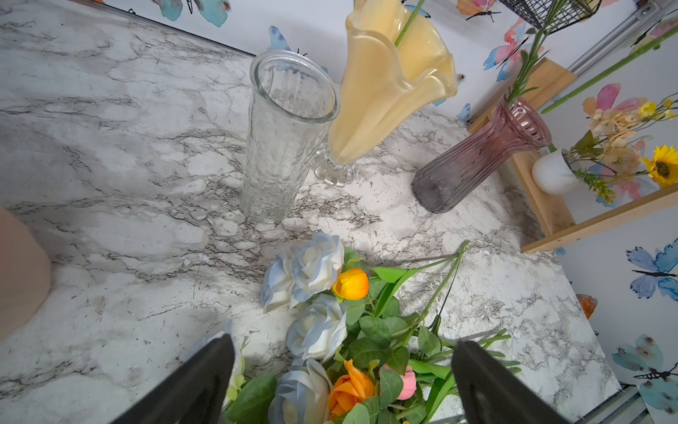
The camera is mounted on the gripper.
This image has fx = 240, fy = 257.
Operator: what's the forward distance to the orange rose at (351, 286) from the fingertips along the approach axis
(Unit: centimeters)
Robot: 13.1 centimeters
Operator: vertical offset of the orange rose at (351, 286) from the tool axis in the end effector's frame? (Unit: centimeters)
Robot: down: 8.8 centimeters
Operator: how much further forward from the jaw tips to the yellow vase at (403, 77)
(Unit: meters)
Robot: 0.197 meters
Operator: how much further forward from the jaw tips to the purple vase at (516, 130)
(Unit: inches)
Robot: 10.8 inches
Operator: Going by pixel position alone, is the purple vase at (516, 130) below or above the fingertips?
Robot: above
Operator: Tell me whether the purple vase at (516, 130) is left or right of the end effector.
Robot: right
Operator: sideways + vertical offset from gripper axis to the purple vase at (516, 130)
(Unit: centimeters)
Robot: right: 23.6 centimeters, up: 4.0 centimeters
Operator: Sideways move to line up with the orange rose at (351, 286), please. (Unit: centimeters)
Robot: right: 1.0 centimeters
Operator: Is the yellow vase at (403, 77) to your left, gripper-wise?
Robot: nope
